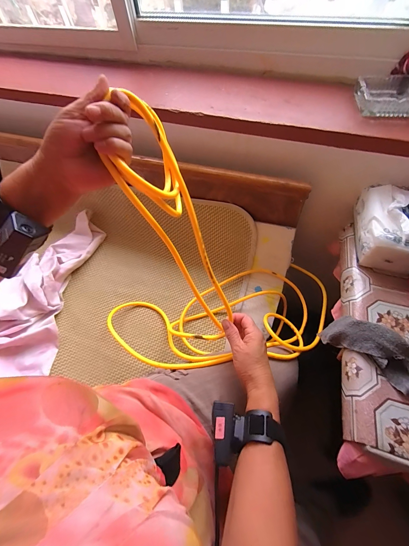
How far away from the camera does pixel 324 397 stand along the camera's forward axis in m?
0.88

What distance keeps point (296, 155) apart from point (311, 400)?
33.34 inches

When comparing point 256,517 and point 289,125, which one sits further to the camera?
point 289,125

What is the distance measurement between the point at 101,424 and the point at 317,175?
56.6 cm

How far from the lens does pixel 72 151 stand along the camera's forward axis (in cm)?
24.8

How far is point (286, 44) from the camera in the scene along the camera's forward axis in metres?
0.50

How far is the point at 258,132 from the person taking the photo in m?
0.48

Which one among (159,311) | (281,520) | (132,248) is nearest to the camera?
(281,520)

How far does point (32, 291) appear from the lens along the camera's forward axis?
57.9cm

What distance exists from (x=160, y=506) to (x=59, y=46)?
105.4 cm

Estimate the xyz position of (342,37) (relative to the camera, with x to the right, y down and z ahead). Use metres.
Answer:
(0.294, -0.503, 0.468)

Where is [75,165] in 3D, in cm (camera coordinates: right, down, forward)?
(-13.6, -11.6, 25.6)

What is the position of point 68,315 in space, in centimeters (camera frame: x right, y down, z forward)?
(-32.3, 9.6, 60.2)

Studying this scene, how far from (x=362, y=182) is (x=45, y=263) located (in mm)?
766

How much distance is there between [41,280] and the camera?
1.931ft

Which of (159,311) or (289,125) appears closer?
(289,125)

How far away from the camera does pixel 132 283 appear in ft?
2.10

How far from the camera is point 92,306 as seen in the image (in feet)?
2.02

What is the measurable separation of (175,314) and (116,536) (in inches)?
16.52

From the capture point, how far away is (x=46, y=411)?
0.728 ft

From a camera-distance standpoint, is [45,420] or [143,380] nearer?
[45,420]

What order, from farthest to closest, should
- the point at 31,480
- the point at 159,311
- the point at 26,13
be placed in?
1. the point at 26,13
2. the point at 159,311
3. the point at 31,480

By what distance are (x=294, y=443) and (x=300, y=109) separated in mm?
980
